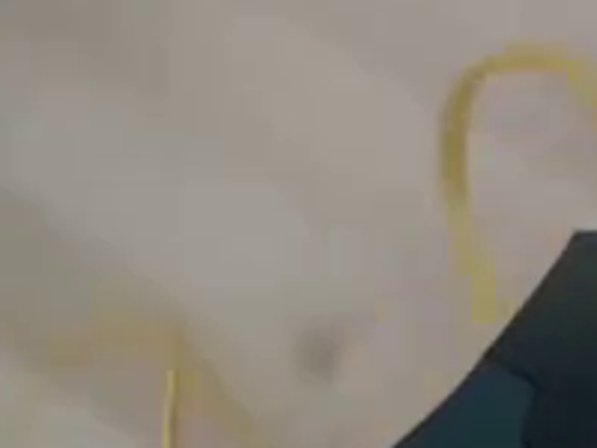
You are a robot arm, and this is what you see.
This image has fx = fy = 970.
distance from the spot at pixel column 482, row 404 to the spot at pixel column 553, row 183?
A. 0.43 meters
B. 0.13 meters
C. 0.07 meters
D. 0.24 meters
D.
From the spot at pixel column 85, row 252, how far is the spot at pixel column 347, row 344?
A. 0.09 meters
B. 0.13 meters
A.
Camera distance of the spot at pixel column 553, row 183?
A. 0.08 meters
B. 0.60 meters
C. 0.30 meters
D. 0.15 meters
C.
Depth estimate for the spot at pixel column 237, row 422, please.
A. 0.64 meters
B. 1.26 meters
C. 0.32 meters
C.
